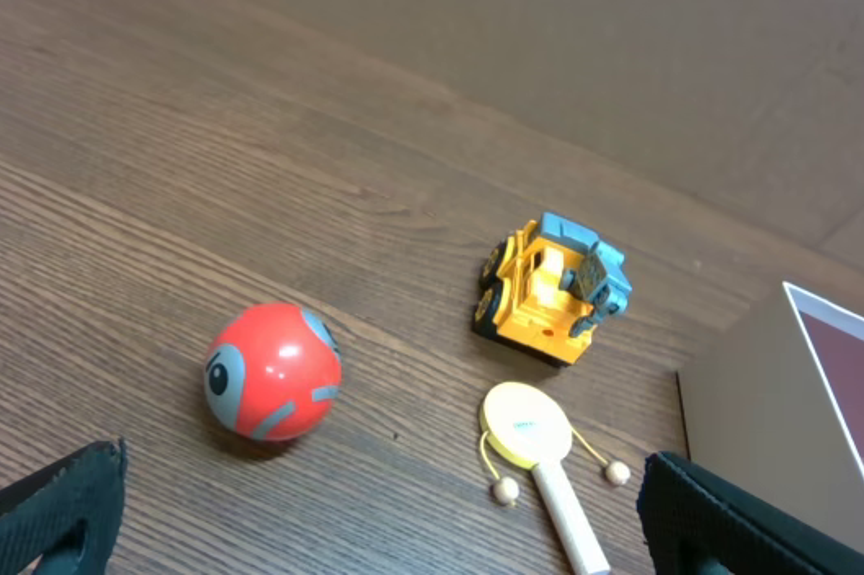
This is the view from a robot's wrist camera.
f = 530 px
(1) Before the grasp: does the red ball fit within a 9 centimeters grip aperture?
Solution: yes
(2) Can you measure the yellow toy truck seen at (x=552, y=281) to the red ball seen at (x=273, y=361) in cm? Digits only.
Solution: 16.5
(3) Compare the depth of the yellow toy truck and the red ball; which is closer to the camera?
Solution: red ball
